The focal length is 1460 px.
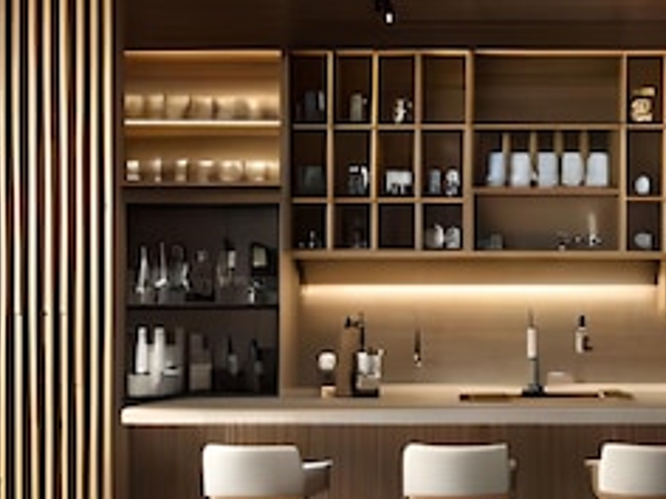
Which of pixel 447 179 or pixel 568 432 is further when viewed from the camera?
pixel 447 179

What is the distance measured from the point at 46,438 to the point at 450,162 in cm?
374

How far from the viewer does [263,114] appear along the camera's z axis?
883 centimetres

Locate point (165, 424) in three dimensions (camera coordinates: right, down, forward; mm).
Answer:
(-708, 751, 6437)

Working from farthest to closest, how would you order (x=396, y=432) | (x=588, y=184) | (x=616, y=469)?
(x=588, y=184) > (x=396, y=432) > (x=616, y=469)

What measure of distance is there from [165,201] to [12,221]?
2925 mm

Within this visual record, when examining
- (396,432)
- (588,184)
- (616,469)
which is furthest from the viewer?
(588,184)

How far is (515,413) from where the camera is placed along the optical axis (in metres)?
6.19

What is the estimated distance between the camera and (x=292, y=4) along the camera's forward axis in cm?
784

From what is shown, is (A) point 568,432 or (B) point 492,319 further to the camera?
(B) point 492,319

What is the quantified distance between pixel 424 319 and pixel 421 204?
75 cm

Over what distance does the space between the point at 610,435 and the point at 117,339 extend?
2172mm

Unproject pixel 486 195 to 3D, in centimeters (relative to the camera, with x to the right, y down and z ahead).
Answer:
(92, -32, 873)

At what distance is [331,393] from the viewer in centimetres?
750

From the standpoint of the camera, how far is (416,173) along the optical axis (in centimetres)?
858

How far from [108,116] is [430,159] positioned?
3.38 metres

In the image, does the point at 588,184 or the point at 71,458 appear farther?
the point at 588,184

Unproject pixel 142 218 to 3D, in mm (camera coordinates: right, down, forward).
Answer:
(-1127, -186, 9048)

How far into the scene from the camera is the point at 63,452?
582 centimetres

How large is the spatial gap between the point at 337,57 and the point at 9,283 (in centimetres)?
343

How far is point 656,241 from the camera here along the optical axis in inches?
337

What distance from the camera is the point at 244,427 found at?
21.5 ft

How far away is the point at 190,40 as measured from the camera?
8.76 m
